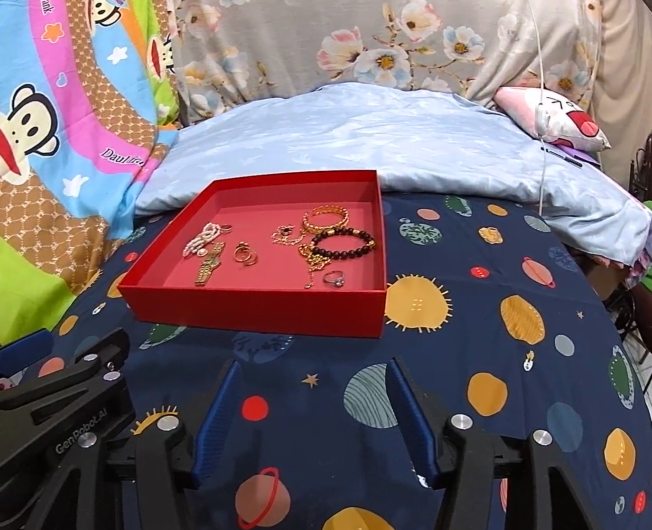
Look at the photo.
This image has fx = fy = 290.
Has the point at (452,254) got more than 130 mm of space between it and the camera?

Yes

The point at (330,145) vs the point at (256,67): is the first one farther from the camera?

No

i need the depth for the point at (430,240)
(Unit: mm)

323

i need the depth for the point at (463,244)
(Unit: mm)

318

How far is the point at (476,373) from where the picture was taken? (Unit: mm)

188

